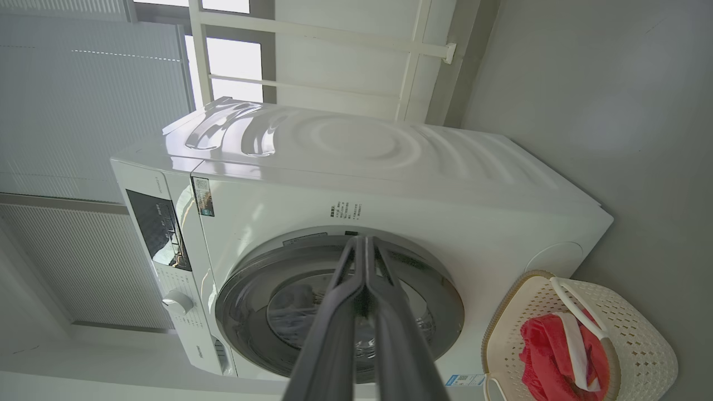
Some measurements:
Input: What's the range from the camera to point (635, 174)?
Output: 43.4 centimeters
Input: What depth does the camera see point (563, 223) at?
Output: 42.8 centimeters
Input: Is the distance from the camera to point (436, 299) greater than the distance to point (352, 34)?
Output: no
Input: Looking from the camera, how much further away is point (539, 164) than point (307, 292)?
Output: 7.6 centimeters
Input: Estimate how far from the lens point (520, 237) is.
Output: 44.3 centimeters
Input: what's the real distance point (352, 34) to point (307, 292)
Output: 93.2 centimeters
